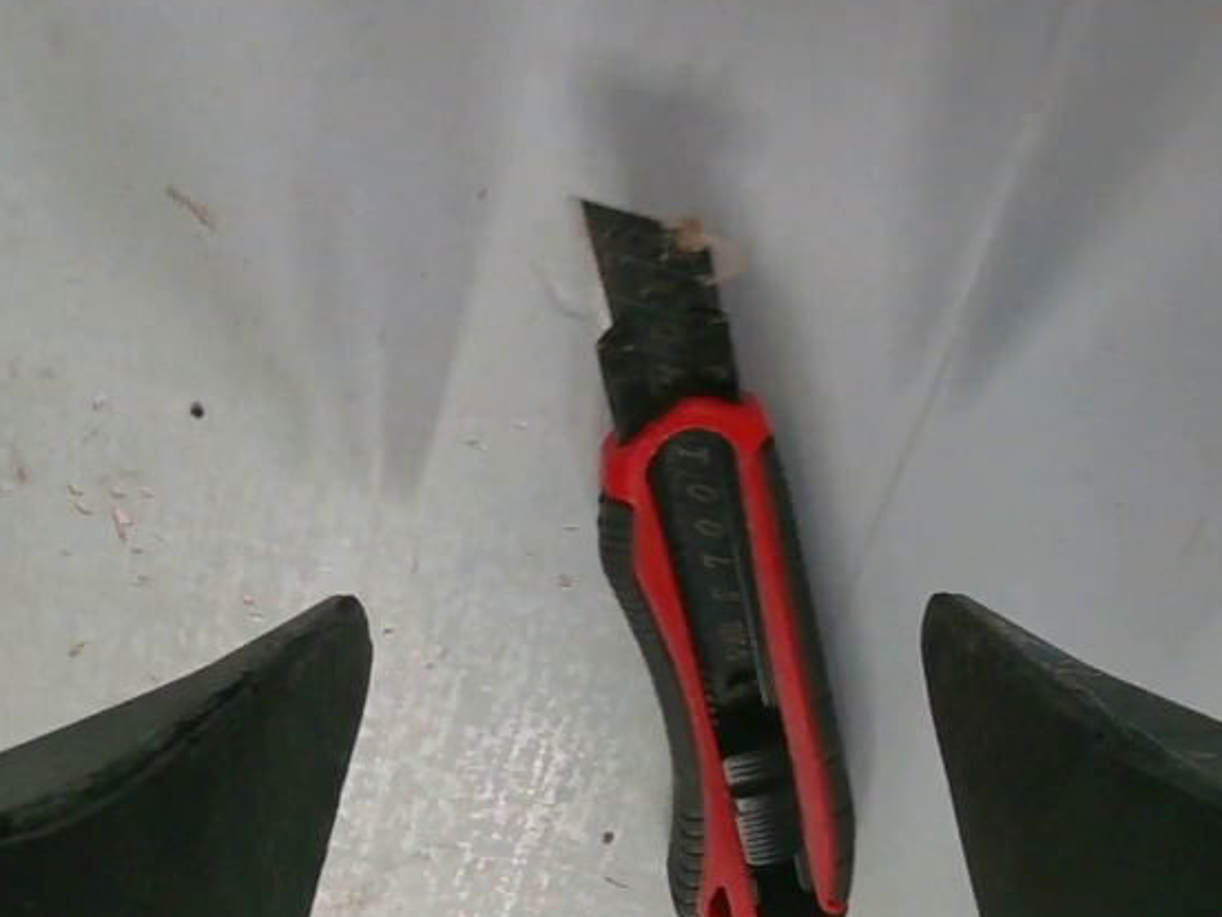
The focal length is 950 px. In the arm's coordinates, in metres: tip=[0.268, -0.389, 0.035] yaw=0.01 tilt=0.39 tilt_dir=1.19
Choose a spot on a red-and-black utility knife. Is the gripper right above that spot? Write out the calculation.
Red-and-black utility knife: at (700, 548)
Where the gripper would land: (633, 584)
Error right in the picture ≈ 0.010 m
Error up in the picture ≈ 0.007 m
Picture right, in the arm's axes = (cos(yaw), sin(yaw)) = (cos(0.01), sin(0.01)) = (1.000, 0.010)
Picture up, in the arm's axes = (-sin(yaw), cos(yaw)) = (-0.010, 1.000)
Move = error right × picture right + error up × picture up = 0.010 × (1.000, 0.010) + 0.007 × (-0.010, 1.000) = (0.010, 0.007) m
New position = tip + move = (0.268, -0.389) + (0.010, 0.007) = (0.278, -0.382) m
Distance to move = √(0.010² + 0.007²) = 0.012 m
Lined up (within 0.02 m)? 0.012 < 0.02, so yes
